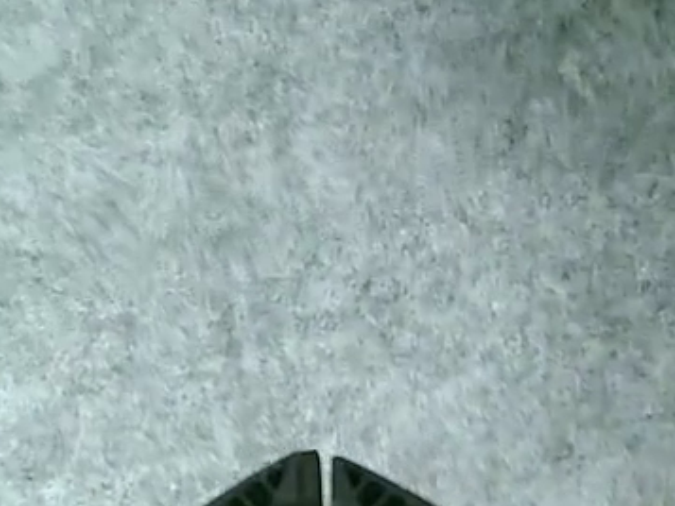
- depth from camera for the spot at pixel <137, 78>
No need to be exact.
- Roughly 23cm.
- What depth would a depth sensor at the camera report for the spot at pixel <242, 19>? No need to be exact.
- Roughly 22cm.
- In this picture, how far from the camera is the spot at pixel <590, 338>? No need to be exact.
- Roughly 23cm.
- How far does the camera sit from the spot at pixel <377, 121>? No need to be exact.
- Roughly 22cm.
